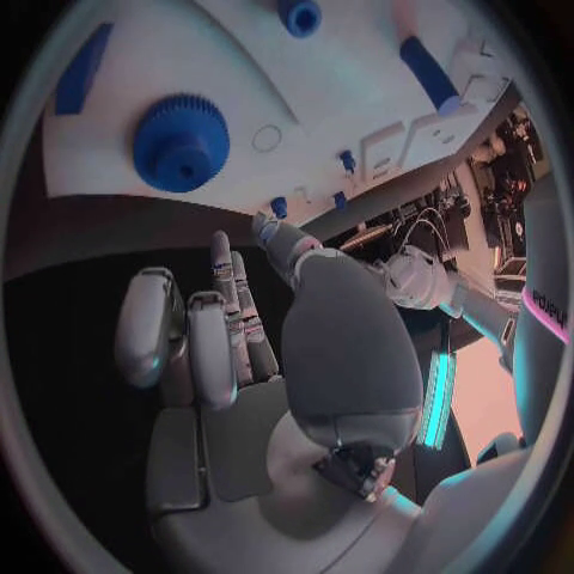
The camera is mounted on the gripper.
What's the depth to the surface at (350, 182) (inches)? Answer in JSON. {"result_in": 9.1}
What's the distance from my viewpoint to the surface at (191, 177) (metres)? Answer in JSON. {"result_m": 0.083}
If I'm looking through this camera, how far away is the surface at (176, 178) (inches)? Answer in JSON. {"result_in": 3.0}
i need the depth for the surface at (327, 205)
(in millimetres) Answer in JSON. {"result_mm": 303}
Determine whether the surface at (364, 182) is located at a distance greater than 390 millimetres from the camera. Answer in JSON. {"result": false}
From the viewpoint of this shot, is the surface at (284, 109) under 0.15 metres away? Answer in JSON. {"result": true}
